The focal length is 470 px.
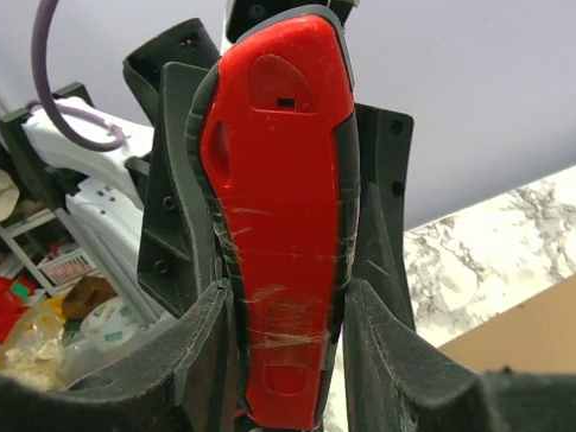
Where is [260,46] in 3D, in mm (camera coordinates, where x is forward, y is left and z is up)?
(96, 5, 34)

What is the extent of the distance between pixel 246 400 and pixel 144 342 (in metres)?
0.733

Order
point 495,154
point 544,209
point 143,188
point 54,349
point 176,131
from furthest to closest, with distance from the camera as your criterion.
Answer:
point 54,349 → point 495,154 → point 544,209 → point 143,188 → point 176,131

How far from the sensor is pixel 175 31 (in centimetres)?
28.1

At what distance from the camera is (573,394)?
31 mm

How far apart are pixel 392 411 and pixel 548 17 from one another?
773 mm

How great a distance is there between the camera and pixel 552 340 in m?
0.377

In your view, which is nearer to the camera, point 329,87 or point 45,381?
point 329,87

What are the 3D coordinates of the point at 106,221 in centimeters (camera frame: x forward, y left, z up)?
(51.6, 19.6, -0.6)

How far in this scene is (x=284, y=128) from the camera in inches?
4.08

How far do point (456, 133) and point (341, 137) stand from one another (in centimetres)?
69.1

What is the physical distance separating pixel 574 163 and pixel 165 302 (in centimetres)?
77.3

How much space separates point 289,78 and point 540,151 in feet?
2.526

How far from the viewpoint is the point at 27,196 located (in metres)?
2.073

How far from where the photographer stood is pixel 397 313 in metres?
0.178

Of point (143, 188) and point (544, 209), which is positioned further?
point (544, 209)

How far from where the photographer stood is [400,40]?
0.682m

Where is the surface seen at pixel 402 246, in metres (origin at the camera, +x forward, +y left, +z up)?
(0.202, -0.050, -0.013)

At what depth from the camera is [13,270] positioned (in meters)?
2.208

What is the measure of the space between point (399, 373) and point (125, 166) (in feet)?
1.170

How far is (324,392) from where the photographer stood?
157 millimetres

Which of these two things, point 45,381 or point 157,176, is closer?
point 157,176

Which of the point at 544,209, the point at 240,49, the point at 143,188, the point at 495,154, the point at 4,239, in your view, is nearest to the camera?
the point at 240,49
